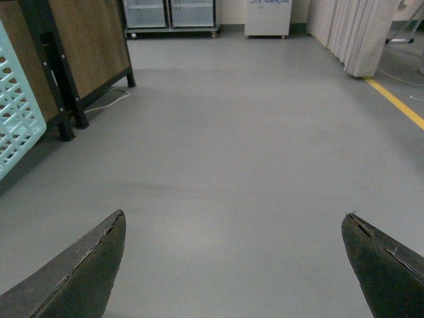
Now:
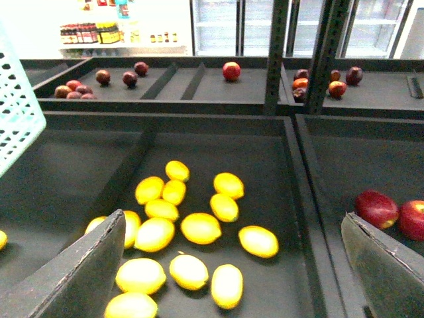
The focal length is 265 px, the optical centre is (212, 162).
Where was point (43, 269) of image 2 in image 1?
on the gripper
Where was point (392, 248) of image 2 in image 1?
on the gripper
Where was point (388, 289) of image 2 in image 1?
on the gripper
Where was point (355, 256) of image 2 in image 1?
on the gripper
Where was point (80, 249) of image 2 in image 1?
on the gripper
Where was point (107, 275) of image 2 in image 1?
on the gripper
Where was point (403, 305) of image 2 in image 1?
on the gripper
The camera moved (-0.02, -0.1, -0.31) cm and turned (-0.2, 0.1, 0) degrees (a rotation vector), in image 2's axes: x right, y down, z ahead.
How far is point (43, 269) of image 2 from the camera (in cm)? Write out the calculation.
Same point in image 1: it moves with the camera, so can't triangulate
Estimated depth ≈ 6.8 cm
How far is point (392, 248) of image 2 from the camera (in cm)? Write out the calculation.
Same point in image 1: it moves with the camera, so can't triangulate
Estimated depth ≈ 7.8 cm
